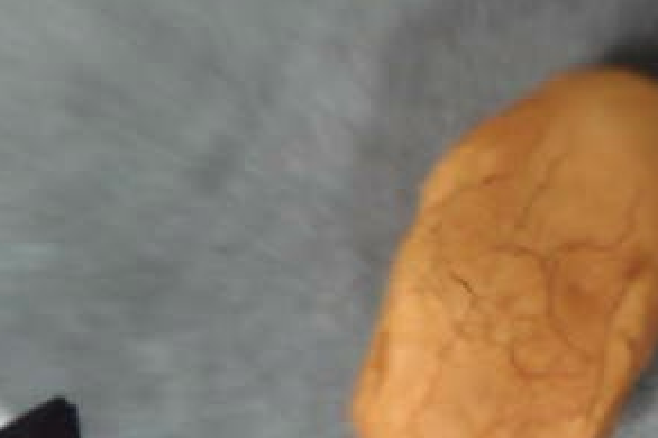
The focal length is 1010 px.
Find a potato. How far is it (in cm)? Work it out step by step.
Position in the image: (562, 234)
Edges: (411, 227), (649, 358)
Size in pixels = √((649 − 411)² + (358 − 227)²) = 272 px
Real size ≈ 4.7 cm
Depth = focal length × real size / size in pixels = 1010 × 4.7 / 272 = 17.5 cm
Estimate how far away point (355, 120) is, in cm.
22.5
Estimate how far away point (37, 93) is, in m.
0.247
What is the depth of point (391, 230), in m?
0.225
